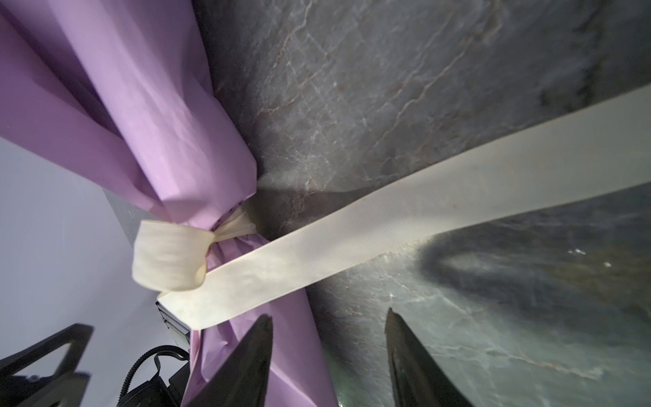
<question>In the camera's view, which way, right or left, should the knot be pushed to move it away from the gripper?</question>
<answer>Left</answer>
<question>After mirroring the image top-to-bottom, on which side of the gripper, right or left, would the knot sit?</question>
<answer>Left</answer>
